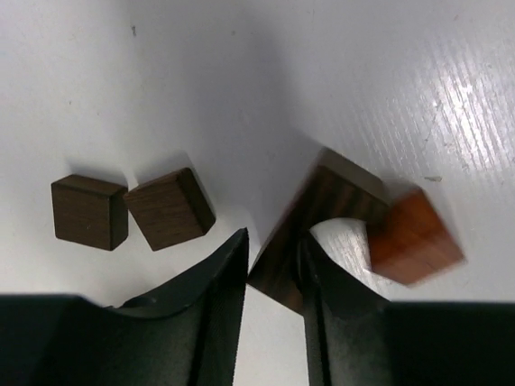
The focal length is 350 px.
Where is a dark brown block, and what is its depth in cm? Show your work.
Position in the image: (169, 206)
Edge pixels: (138, 226), (203, 195)
Span in pixels = √((203 − 138)² + (226 − 195)²) = 72 px
True span ≈ 3.2 cm
Distance from the camera = focal length × true span / span in pixels = 350 × 3.2 / 72 = 15.6 cm
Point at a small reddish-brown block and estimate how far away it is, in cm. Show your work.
Position in the image: (411, 246)
Edge pixels: (371, 267), (442, 222)
Span in pixels = √((442 − 371)² + (267 − 222)²) = 84 px
True span ≈ 3.3 cm
Distance from the camera = focal length × true span / span in pixels = 350 × 3.3 / 84 = 13.8 cm
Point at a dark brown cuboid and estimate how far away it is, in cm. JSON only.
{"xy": [337, 188], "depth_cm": 13.4}
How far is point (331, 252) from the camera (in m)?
0.17
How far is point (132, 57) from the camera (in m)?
0.15
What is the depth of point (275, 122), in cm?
14.7
